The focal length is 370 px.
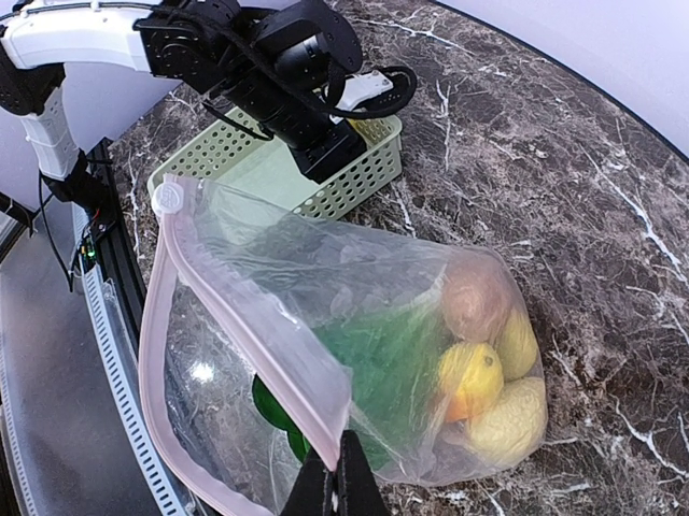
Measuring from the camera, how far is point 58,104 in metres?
0.369

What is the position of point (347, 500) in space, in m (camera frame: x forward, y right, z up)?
(0.062, 0.002, -0.047)

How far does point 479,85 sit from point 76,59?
19.87 inches

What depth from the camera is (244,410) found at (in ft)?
1.261

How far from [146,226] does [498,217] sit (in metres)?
0.519

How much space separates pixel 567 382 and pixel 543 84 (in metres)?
0.407

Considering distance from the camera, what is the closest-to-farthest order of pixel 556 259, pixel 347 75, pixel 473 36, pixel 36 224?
pixel 347 75, pixel 556 259, pixel 473 36, pixel 36 224

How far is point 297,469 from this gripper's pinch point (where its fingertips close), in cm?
30.2

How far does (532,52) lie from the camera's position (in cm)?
46.6

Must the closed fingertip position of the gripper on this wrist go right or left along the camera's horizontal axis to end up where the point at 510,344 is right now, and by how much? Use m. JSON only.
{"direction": "right", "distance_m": 0.139}

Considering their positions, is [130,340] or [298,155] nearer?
[298,155]

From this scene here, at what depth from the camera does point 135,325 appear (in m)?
0.479

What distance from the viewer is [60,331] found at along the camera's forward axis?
20.75 inches

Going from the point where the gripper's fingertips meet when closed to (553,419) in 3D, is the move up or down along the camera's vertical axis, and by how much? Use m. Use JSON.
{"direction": "down", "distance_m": 0.105}

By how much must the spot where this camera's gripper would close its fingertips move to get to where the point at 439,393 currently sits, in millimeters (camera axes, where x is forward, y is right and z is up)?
(152, 75, -45)

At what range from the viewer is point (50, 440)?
0.452m

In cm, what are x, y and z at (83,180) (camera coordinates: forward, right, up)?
(54.2, -44.7, 14.0)

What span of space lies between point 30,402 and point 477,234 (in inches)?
31.44

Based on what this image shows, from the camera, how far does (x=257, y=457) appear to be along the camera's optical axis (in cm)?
36.0

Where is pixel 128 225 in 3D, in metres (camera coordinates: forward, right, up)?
(0.567, -0.355, 0.058)

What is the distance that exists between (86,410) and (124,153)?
508 millimetres

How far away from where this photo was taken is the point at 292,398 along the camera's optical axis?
0.292 ft

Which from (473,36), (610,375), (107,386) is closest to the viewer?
(610,375)

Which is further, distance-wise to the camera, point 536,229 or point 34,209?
point 34,209

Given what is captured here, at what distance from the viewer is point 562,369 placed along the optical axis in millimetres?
309

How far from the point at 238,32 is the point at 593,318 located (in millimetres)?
430

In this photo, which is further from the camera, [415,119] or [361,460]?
[415,119]
